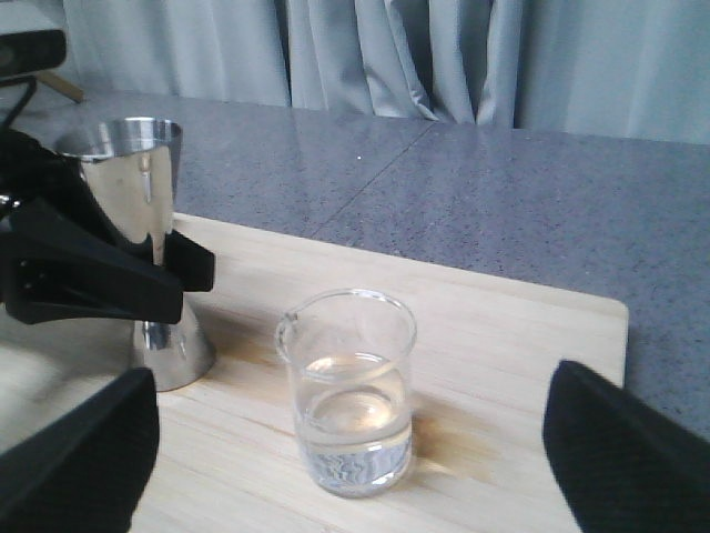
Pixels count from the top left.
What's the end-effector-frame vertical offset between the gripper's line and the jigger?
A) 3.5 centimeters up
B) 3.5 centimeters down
A) 3.5 centimeters up
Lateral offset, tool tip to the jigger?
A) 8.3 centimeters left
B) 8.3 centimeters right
A) 8.3 centimeters left
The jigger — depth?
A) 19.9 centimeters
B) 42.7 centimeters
A) 19.9 centimeters
